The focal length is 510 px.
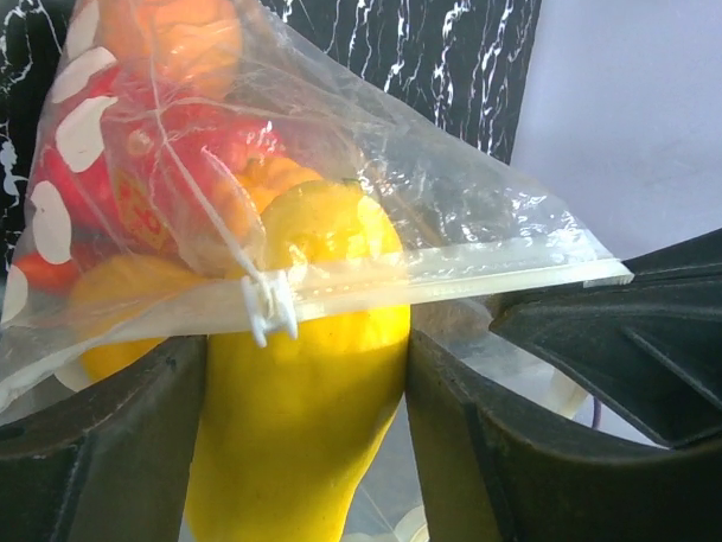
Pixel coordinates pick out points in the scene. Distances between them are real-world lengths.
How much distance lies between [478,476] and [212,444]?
0.073 meters

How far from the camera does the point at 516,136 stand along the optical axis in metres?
0.837

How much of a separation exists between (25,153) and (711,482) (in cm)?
32.1

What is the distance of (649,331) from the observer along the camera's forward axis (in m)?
0.159

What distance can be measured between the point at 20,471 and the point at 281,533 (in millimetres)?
93

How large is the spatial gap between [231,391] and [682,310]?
0.124 meters

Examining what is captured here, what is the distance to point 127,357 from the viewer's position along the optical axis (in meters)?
0.137

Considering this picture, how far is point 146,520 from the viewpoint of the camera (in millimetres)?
88

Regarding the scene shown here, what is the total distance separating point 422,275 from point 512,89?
0.704 metres

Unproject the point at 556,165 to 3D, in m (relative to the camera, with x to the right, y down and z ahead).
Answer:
(0.299, -0.162, 0.821)

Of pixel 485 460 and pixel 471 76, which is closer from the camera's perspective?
pixel 485 460

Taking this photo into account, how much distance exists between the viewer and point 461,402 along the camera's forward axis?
0.300 feet

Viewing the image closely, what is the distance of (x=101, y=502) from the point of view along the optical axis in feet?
0.224

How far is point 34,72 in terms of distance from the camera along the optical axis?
0.261 metres

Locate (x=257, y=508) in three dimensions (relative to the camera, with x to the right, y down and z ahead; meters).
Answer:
(-0.026, 0.059, 0.125)

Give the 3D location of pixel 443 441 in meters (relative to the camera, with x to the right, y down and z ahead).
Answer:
(0.016, 0.033, 0.100)

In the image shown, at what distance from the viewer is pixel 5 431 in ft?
0.226

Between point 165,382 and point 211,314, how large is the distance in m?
0.021

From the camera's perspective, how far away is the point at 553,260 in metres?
0.139

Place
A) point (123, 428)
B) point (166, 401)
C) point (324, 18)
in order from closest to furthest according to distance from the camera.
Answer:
point (123, 428)
point (166, 401)
point (324, 18)

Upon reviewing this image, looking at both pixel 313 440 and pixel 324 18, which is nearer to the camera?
pixel 313 440

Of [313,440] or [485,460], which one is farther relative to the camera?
[313,440]

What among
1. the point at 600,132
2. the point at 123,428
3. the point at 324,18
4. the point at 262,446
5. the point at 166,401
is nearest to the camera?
the point at 123,428
